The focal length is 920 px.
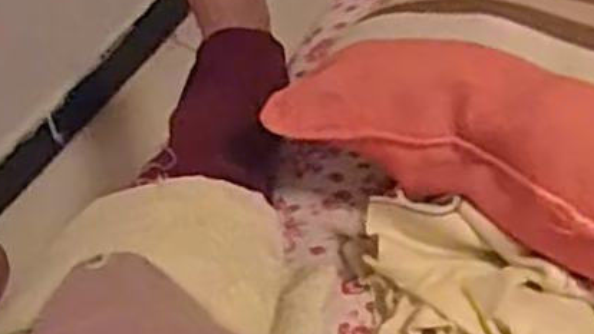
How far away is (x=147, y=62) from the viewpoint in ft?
4.67

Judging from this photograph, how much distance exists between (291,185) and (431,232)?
0.14 meters

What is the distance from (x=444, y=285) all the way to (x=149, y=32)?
901mm

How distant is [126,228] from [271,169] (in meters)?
0.18

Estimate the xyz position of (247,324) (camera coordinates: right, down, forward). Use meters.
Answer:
(-0.032, 0.101, 0.587)

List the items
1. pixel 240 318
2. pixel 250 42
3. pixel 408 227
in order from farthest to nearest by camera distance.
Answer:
pixel 250 42 → pixel 408 227 → pixel 240 318

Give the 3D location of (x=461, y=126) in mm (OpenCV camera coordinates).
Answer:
(111, -27, 627)

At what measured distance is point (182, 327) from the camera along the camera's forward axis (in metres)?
0.48

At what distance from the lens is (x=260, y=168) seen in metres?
0.75

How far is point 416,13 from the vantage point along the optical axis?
2.146 feet

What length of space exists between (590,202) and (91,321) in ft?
1.08

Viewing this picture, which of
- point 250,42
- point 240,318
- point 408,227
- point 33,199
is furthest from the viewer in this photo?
point 33,199

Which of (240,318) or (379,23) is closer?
(240,318)

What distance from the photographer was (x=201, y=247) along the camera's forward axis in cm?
58.9

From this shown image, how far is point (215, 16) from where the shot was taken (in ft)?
3.16

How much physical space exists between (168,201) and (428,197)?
0.606 ft

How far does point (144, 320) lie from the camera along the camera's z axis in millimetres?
480

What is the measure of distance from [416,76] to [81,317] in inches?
11.13

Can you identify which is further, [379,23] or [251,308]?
[379,23]

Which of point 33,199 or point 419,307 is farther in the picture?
point 33,199

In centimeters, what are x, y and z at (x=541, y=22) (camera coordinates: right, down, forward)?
(16.6, -9.8, 63.5)

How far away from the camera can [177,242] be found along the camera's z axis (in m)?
0.59

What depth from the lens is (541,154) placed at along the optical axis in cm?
60.9
